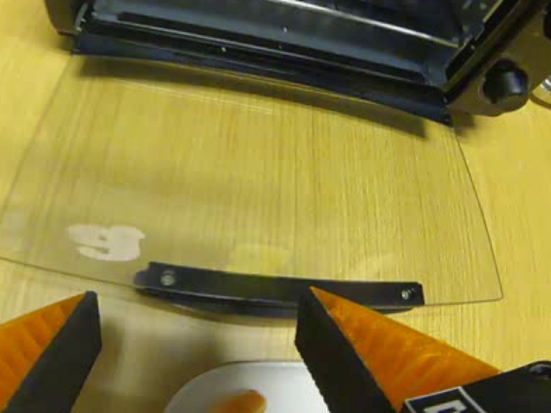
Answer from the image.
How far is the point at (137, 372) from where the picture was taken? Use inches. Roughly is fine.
~8 in.
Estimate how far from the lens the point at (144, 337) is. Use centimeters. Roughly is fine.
~22 cm.
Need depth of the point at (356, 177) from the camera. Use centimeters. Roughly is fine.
~30 cm.
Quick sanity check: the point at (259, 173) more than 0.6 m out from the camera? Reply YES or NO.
NO.
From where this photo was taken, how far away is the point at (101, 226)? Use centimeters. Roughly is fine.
~23 cm.
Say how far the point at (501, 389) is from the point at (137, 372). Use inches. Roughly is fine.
~7 in.
